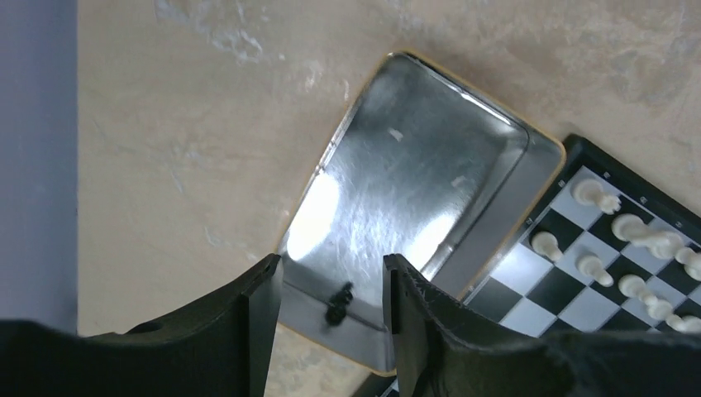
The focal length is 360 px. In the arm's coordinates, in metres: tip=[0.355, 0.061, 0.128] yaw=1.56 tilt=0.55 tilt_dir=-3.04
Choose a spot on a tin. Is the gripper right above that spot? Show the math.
Tin: at (414, 190)
Going straight down, the gripper lands at: (354, 192)
Offset right in the picture ≈ 0.043 m
Offset up in the picture ≈ 0.003 m
Picture right, in the arm's axes = (cos(yaw), sin(yaw)) = (cos(1.56), sin(1.56)) = (0.011, 1.000)
Picture up, in the arm's axes = (-sin(yaw), cos(yaw)) = (-1.000, 0.011)
Move = offset right × picture right + offset up × picture up = 0.043 × (0.011, 1.000) + 0.003 × (-1.000, 0.011) = (-0.003, 0.043) m
Goal = tip + move = (0.355, 0.061) + (-0.003, 0.043) = (0.352, 0.104) m
Distance to move = √((-0.003)² + 0.043²) = 0.043 m
Lined up (within 0.02 m)? 0.043 ≥ 0.02, so no
